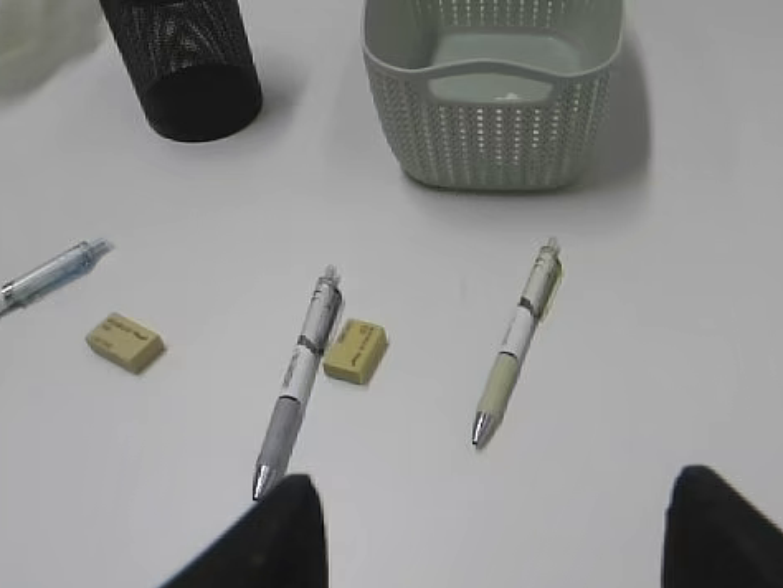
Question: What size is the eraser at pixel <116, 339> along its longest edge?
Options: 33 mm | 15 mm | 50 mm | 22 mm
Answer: 33 mm

